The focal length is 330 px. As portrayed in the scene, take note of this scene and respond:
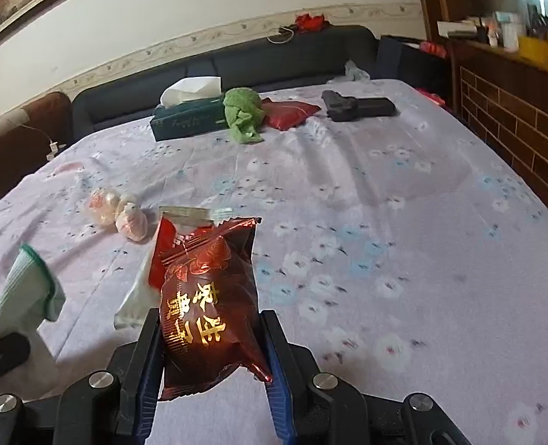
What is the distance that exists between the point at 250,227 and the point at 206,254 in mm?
23

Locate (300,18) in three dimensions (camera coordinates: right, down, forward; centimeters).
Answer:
(19.1, -108.3, 150.8)

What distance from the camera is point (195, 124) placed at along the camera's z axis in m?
0.562

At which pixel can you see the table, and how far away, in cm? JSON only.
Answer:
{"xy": [401, 239], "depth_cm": 25.0}

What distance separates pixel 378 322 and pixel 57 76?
247.1 centimetres

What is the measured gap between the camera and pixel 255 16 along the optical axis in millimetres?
1553

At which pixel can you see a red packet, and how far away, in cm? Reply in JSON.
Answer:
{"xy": [210, 318], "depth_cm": 9.8}

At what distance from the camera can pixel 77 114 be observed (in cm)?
168.0

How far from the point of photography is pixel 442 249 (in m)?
0.231

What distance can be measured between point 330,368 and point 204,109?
50.0 centimetres

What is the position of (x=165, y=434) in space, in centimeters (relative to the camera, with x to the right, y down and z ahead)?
(-5.3, 11.4, 14.1)

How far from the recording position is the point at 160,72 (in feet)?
5.197

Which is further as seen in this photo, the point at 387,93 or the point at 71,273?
the point at 387,93

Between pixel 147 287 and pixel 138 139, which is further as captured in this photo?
pixel 138 139

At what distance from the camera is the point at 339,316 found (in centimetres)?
19.9

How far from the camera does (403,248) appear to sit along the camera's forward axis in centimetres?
24.0

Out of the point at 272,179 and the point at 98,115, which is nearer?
the point at 272,179

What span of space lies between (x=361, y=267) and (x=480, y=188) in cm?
17.3

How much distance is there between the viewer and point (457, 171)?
1.051ft
